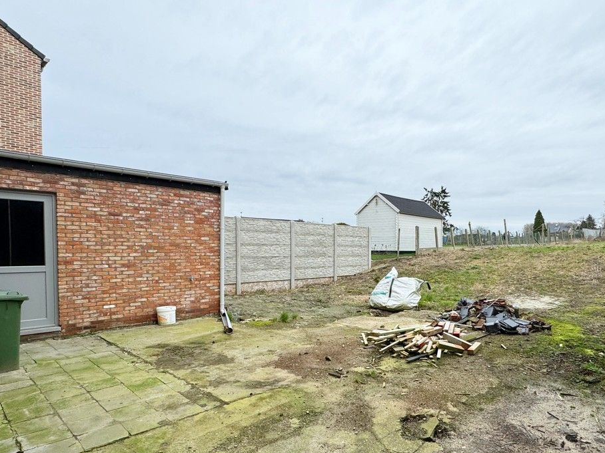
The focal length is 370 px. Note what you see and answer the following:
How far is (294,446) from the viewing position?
2954mm

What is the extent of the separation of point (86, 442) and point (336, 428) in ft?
6.81

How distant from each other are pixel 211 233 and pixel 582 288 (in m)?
10.5

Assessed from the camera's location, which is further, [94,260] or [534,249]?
[534,249]

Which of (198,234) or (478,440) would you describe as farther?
(198,234)

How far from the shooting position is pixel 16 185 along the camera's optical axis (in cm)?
666

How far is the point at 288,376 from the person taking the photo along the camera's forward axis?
4625 millimetres

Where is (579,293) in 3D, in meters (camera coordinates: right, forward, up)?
(8.01, 9.53, -1.93)

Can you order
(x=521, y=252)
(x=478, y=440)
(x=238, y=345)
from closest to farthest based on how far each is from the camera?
(x=478, y=440) → (x=238, y=345) → (x=521, y=252)

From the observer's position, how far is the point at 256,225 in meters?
12.6

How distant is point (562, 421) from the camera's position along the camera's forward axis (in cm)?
303

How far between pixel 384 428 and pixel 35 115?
19.1m

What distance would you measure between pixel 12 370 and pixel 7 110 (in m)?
14.9

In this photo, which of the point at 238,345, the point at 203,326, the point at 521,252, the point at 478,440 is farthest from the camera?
the point at 521,252

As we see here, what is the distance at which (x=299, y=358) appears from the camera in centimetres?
534

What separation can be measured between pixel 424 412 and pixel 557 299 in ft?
26.8

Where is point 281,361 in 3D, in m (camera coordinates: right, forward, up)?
(-0.26, 5.26, -1.95)

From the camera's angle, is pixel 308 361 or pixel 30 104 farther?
pixel 30 104

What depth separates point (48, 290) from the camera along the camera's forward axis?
683cm

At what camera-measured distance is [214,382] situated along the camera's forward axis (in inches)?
177

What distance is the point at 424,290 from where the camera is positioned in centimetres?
1181

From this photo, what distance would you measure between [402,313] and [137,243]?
19.2ft

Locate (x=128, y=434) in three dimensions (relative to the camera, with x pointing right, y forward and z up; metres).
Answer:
(-1.48, 3.38, -1.83)
